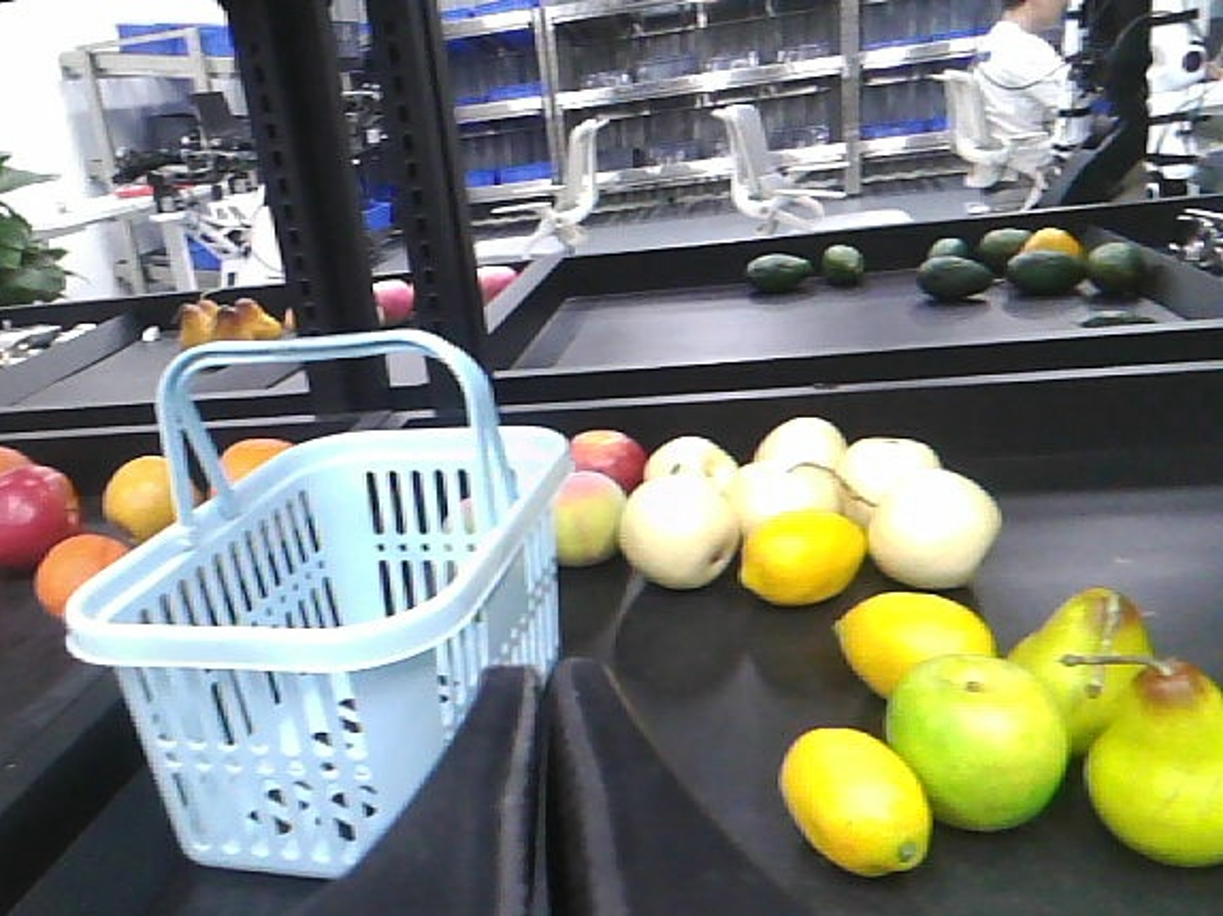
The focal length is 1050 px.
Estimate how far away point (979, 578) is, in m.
0.732
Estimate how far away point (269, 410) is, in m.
1.203
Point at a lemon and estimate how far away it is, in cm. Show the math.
Position in the image: (855, 799)
Opposite edges: (810, 731), (902, 869)
Size in the image = √((902 − 810)² + (869 − 731)²) = 166 px
Actual size ≈ 7.4 cm
Depth = focal length × actual size / size in the image = 1050 × 7.4 / 166 = 46.8 cm
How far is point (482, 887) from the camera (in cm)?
7.3
